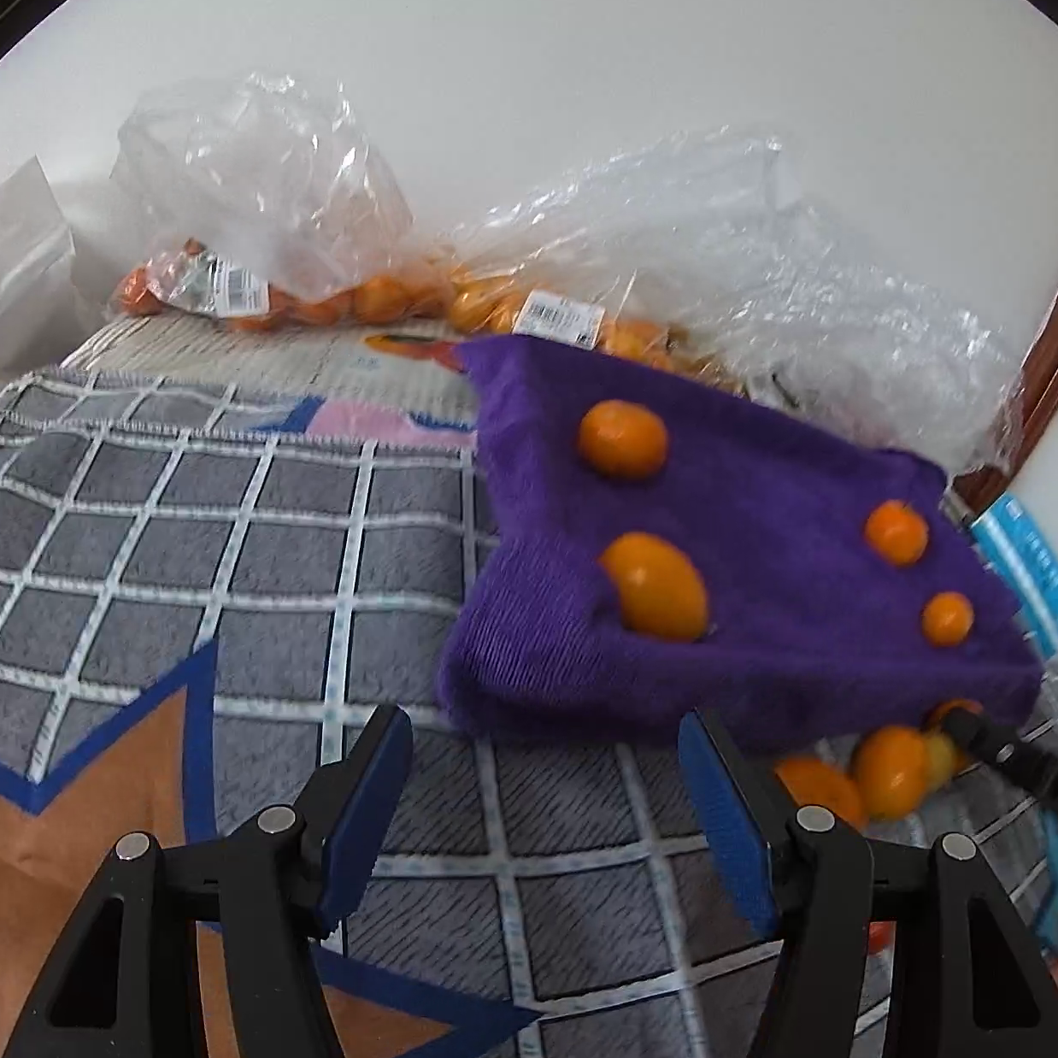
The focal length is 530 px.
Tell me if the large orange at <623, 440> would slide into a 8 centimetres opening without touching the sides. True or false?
True

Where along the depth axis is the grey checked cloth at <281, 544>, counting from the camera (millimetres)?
Its depth is about 162 millimetres.

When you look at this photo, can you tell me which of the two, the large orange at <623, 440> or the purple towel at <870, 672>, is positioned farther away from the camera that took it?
The large orange is further away.

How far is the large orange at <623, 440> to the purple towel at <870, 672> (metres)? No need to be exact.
I get 0.14 metres.

